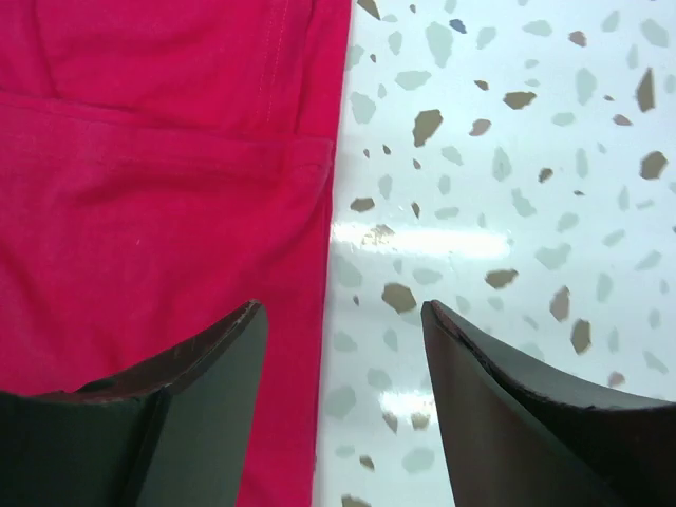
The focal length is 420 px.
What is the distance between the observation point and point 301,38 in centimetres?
23.2

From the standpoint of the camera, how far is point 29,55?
0.755 ft

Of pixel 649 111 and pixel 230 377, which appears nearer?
pixel 230 377

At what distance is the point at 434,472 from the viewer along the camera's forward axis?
245 millimetres

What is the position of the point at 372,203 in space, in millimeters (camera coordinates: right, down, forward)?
(15, -33, 244)

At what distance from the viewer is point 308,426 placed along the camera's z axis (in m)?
0.230

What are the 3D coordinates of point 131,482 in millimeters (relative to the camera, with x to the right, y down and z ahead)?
(-32, 33, 60)

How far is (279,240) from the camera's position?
0.228 metres

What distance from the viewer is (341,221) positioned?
24.3 cm

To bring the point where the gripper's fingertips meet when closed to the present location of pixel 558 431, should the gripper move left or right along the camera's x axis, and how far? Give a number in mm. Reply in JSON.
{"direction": "right", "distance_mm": 28}

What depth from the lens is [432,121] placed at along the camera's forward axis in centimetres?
24.5

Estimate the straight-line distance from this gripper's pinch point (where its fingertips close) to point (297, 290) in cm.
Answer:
8.4

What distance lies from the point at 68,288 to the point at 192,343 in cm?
17.1

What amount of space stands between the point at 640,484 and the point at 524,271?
0.716ft

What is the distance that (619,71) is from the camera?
0.249 m

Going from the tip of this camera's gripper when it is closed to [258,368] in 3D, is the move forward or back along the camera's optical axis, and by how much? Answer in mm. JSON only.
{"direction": "back", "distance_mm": 19}

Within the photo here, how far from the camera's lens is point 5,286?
0.225 m

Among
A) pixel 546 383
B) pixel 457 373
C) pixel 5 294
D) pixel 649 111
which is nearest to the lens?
pixel 546 383

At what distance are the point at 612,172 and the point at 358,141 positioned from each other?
0.155 metres

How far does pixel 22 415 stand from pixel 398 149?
228mm

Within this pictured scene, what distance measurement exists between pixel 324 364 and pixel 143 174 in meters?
0.149

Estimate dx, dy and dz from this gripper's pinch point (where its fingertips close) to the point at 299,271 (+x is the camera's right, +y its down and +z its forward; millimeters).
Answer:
(-24, -11, 79)

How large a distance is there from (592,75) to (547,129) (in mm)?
43

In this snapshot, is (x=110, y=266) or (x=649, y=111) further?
(x=649, y=111)

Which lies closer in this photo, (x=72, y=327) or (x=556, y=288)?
(x=72, y=327)

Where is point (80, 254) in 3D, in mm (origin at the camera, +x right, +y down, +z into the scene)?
(-147, -3, 228)

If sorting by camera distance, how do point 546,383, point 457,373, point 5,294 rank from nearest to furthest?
1. point 546,383
2. point 457,373
3. point 5,294
